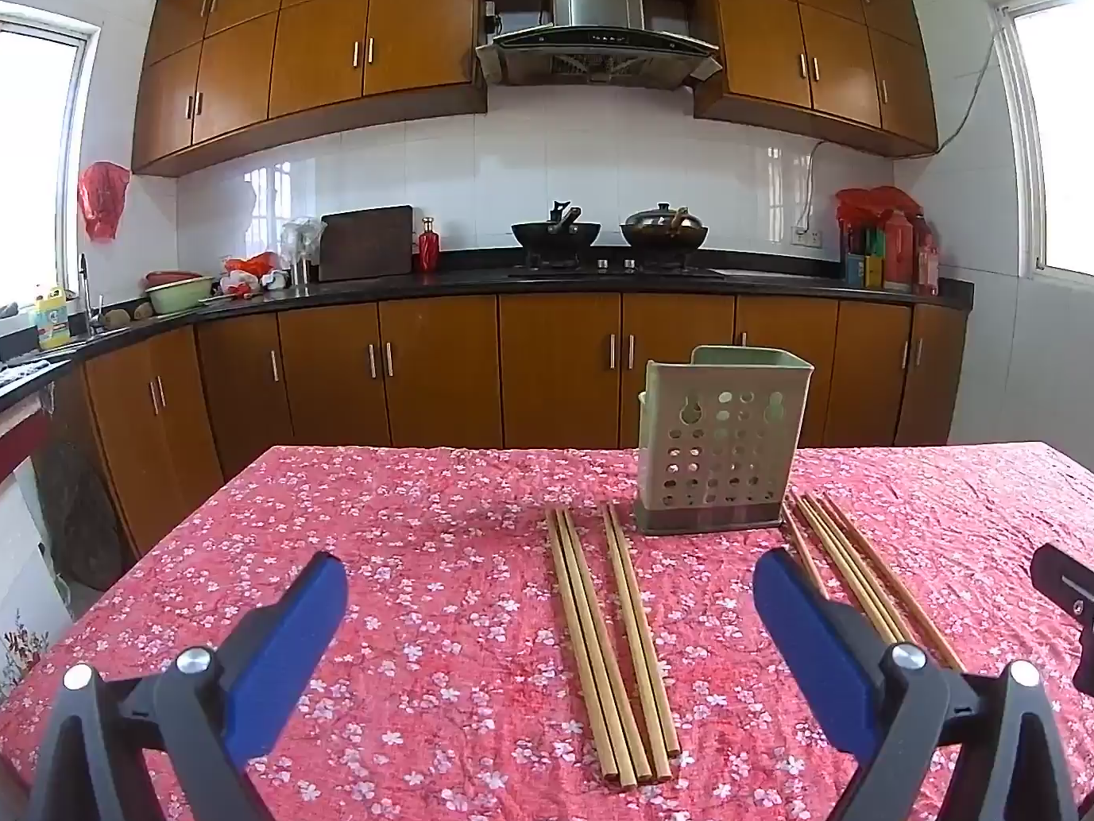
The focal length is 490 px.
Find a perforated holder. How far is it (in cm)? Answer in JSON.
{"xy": [720, 420], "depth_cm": 35.6}
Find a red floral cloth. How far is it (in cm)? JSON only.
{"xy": [434, 779], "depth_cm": 18.0}
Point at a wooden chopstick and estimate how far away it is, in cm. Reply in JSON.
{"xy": [610, 535], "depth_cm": 38.6}
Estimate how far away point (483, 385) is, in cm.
154.3
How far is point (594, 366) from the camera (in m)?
1.54
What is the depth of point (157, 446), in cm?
122.0
